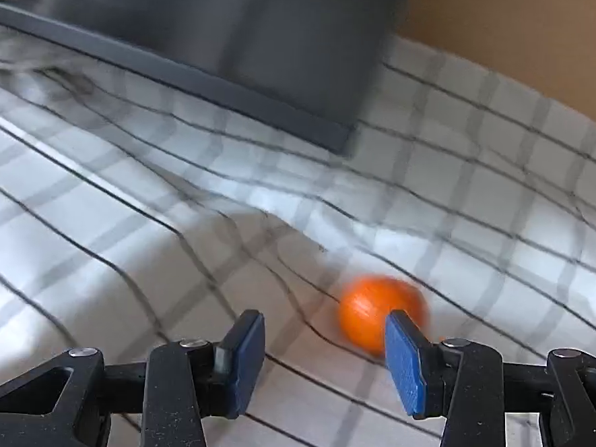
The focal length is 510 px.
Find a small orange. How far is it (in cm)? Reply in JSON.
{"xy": [367, 303], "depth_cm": 25.2}
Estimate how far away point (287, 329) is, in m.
0.253
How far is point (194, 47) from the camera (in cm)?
29.1
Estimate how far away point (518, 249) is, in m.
0.328
